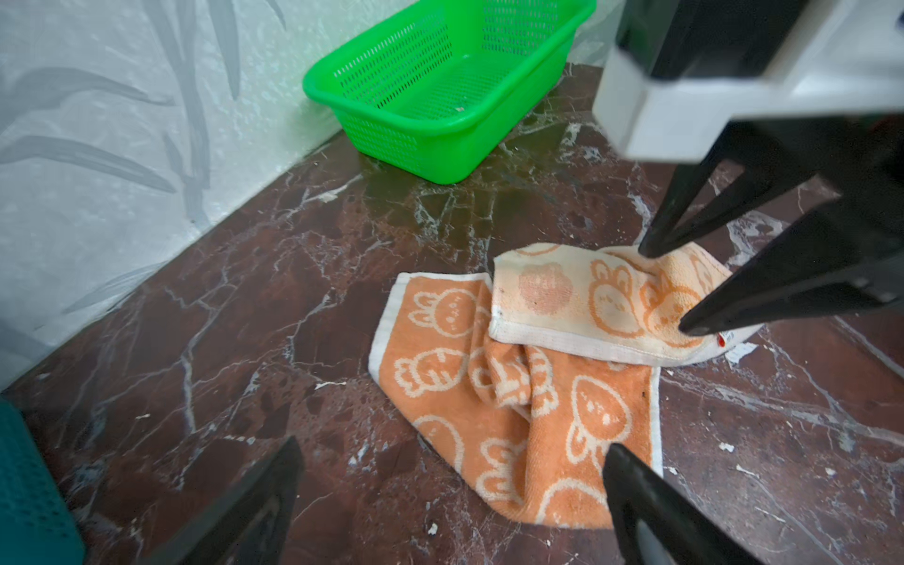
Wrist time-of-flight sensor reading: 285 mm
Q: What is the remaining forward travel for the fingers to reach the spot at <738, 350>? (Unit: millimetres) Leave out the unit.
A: 135
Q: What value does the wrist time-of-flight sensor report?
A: 285 mm
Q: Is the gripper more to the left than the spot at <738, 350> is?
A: Yes.
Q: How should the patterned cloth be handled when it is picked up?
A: Pinch a raised fold of the fabric gently and lift it slowly.
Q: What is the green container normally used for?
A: Holding or carrying small items
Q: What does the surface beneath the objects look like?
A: Dark brown marble-patterned surface with pale veins
